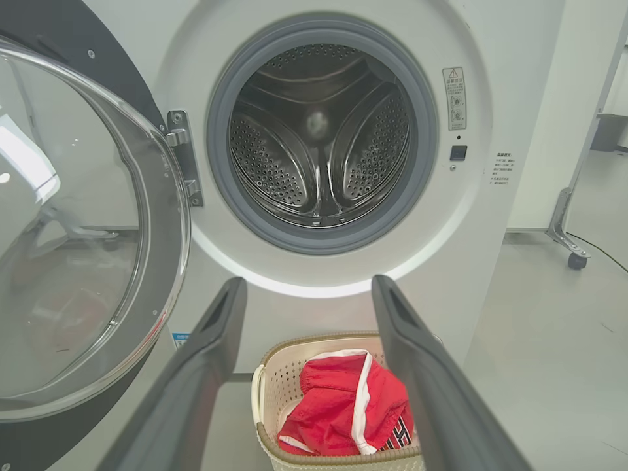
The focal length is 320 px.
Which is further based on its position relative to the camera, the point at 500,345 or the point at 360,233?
the point at 500,345

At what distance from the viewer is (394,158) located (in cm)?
45.4

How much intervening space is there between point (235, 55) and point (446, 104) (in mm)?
245

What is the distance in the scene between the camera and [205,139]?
0.367 meters

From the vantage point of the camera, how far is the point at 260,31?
1.052 ft

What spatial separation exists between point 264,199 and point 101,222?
25.0 cm

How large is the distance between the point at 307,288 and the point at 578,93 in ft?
3.118

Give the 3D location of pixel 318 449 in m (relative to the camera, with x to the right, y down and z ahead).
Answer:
(0.007, 0.285, 0.429)

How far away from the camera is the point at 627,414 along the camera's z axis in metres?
0.633

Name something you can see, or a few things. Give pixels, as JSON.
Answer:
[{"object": "steel drum", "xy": [320, 137]}]

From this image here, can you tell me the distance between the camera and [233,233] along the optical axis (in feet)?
1.421

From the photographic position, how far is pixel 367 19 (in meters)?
0.322

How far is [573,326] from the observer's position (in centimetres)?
85.1

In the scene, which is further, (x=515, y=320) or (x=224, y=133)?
(x=515, y=320)

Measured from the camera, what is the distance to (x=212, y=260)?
433 mm

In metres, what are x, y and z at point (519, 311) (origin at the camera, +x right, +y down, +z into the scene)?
(0.558, 0.205, 0.885)

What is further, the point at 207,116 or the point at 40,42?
the point at 207,116

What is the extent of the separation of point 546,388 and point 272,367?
57.4cm
